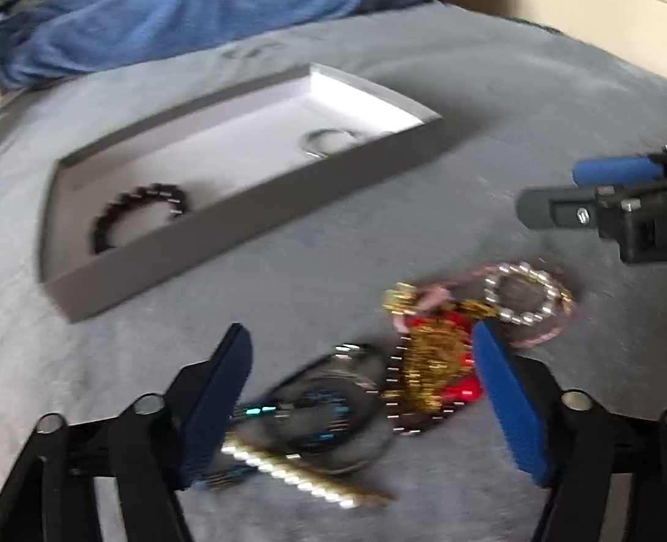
Prompt: How far back from the lens is the surface at (370, 296)?
Response: ~192 millimeters

Prompt: how far away is the surface at (387, 242) from the camera in this shot
Response: ~217 millimeters

Prompt: How far away does the surface at (526, 246) sit from the point where this was shot?
Response: ~205 millimeters

Prompt: Give the depth of the surface at (264, 276) relative to the camera.
Response: ~207 millimeters

Prompt: is the surface at (470, 131) closer than 700 millimeters to the camera
Response: yes

Prompt: which one closer to camera, the surface at (182, 237) or the surface at (334, 95)?
Response: the surface at (182, 237)

